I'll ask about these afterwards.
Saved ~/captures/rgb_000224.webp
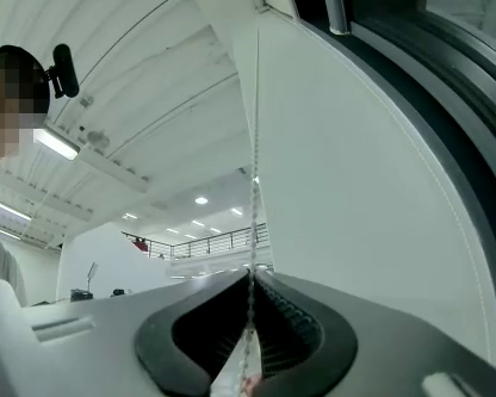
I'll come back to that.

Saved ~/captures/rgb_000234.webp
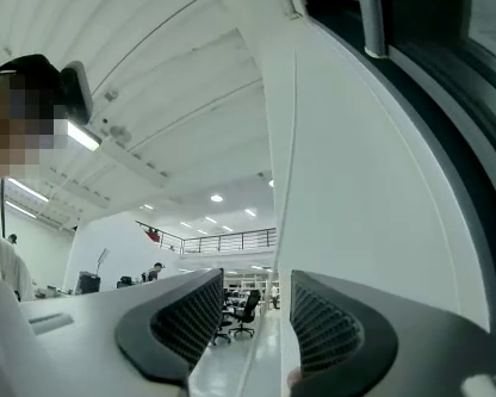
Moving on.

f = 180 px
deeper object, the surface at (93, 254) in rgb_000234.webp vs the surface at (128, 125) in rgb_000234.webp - The surface at (93, 254) in rgb_000234.webp.
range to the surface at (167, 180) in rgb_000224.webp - 2.13 m.
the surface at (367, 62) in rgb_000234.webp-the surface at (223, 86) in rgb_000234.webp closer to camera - The surface at (367, 62) in rgb_000234.webp.
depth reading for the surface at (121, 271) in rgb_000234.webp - 4.23 m.
